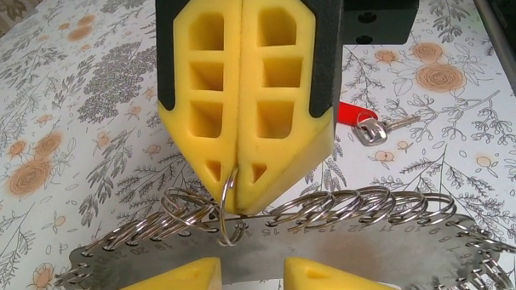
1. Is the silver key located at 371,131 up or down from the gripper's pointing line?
Down
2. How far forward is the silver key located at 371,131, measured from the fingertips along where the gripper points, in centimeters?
Roughly 18.2 cm
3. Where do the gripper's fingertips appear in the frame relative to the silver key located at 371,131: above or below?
Below
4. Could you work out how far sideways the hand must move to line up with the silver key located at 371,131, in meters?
0.100 m right
